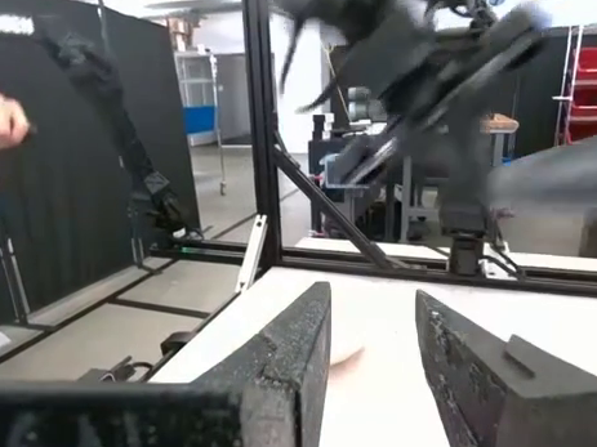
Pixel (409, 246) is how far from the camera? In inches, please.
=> 32.4 in
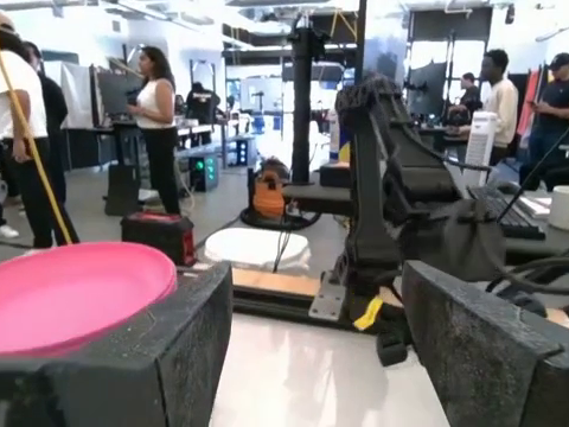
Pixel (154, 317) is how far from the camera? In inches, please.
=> 2.9 in
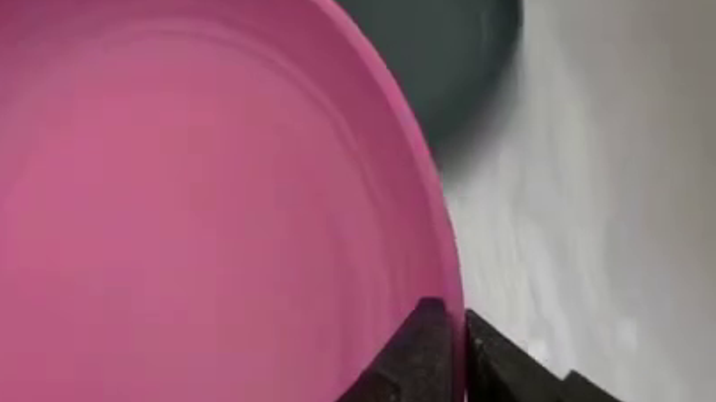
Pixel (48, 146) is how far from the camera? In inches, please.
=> 6.8 in
